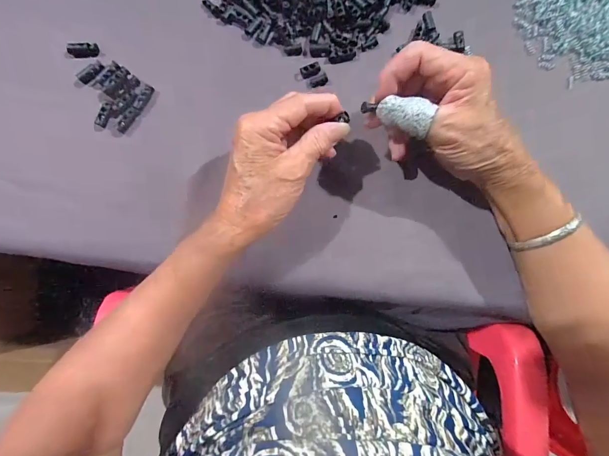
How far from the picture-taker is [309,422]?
23.9 cm

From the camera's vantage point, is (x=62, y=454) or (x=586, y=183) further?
(x=586, y=183)

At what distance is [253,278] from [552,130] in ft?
1.499

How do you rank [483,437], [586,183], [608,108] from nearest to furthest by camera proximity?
[483,437], [608,108], [586,183]

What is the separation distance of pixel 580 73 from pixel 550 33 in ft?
0.165

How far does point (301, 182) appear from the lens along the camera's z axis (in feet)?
0.783

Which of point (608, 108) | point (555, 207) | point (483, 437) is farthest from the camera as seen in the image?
point (608, 108)

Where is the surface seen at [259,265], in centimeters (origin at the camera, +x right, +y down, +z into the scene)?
(-4.2, 3.5, 30.5)

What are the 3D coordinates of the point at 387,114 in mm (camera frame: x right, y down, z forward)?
(62, -85, 243)

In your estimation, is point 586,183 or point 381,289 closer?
point 381,289

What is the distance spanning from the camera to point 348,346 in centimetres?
29.3

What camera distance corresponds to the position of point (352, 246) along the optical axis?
0.301m

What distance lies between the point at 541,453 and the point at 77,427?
39.6 cm

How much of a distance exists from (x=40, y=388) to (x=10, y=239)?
444 mm

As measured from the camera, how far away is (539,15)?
1.047ft

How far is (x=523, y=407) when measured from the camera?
1.026 feet

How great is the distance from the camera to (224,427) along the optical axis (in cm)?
26.8

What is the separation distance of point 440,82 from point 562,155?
328 mm

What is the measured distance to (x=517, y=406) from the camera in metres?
0.315

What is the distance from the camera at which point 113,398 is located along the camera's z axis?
0.775 feet

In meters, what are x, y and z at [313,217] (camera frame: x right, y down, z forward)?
(0.009, -0.010, 0.301)

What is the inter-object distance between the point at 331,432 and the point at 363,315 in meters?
0.144

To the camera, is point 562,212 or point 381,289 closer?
point 562,212
